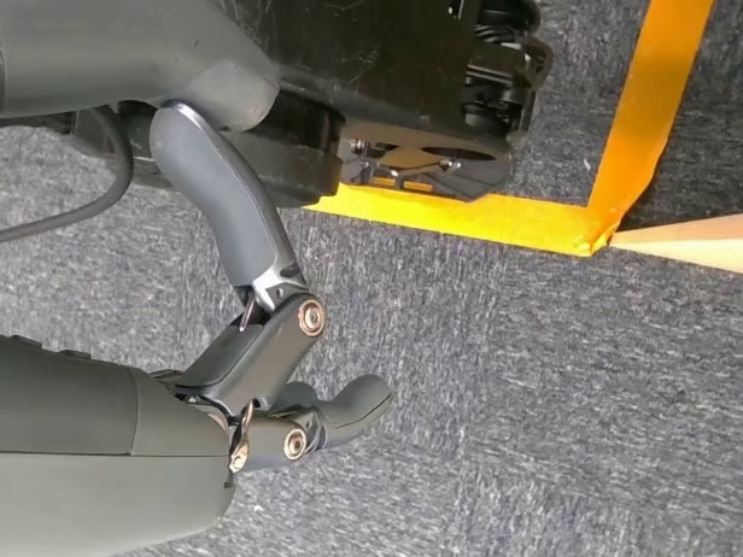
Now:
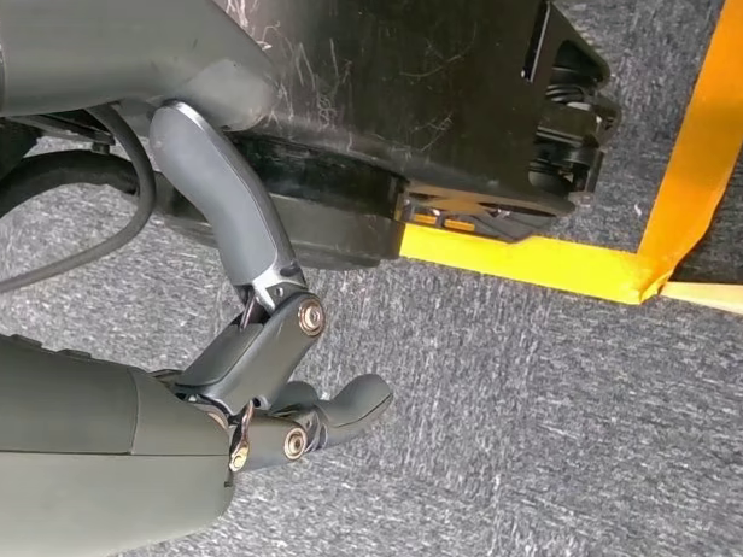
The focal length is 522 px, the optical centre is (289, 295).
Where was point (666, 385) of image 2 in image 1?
[616, 332]
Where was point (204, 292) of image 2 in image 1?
[170, 265]
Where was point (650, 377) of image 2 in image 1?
[601, 326]
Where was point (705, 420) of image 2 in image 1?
[651, 363]
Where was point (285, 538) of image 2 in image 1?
[261, 502]
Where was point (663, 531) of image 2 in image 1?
[616, 469]
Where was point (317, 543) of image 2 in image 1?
[292, 504]
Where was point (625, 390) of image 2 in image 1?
[578, 339]
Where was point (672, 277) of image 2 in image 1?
[619, 228]
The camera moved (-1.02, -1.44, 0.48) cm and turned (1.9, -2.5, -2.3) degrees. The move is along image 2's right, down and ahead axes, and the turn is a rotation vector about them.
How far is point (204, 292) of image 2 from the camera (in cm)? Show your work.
Same point in image 1: (170, 265)
Lens distortion: small
With the camera's turn undone = (170, 265) rotated by (-1.9, 2.5, 2.3) degrees = (195, 278)
Disparity in y = 278 - 292 = -14 px
Pixels from centre = 278 - 295 = -17 px
Depth = (focal length × move down - pixels from centre × move ahead) / disparity = (522 × (-1.44) - (-17) × 0.48) / (-14) = (-751.68 - (-8.16)) / (-14) = -743.52 / (-14) = 53.1 cm
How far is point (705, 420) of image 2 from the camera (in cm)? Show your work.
Same point in image 1: (651, 363)
Lens distortion: small
With the camera's turn undone = (651, 363) rotated by (-1.9, 2.5, 2.3) degrees = (684, 399)
Disparity in x = 684 - 705 = -21 px
Pixels from centre = 684 - 289 = 395 px
Depth = (focal length × move right - pixels from centre × move ahead) / disparity = (522 × (-1.02) - 395 × 0.48) / (-21) = (-532.44 - 189.6) / (-21) = -722.04 / (-21) = 34.4 cm
